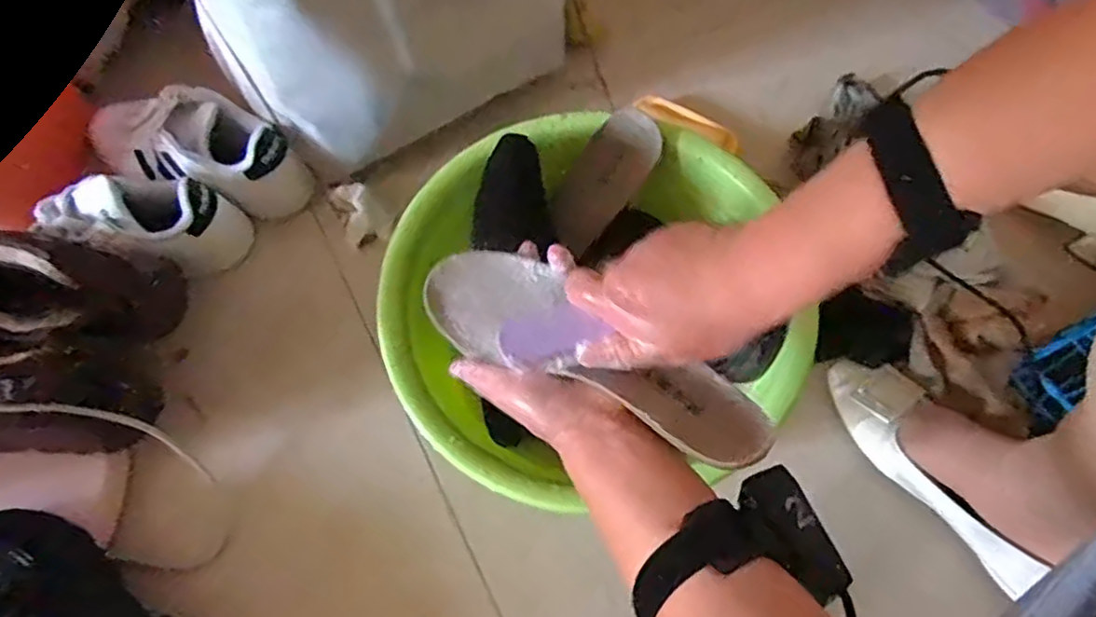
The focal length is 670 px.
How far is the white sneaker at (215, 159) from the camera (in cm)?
74.5
